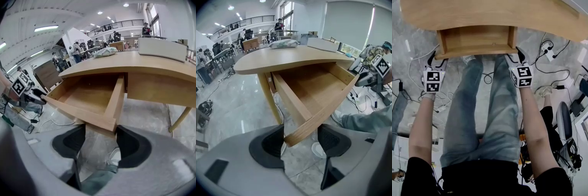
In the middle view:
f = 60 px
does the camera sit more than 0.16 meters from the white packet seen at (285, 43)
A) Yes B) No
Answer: A
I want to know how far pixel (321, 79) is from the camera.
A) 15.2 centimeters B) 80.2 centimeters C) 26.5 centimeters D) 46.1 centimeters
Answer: C
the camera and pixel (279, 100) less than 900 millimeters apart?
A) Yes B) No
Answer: A
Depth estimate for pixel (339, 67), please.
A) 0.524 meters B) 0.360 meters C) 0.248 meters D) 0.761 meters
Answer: C
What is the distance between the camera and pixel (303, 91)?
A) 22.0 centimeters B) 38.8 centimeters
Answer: A
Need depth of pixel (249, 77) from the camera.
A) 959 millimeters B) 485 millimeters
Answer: A
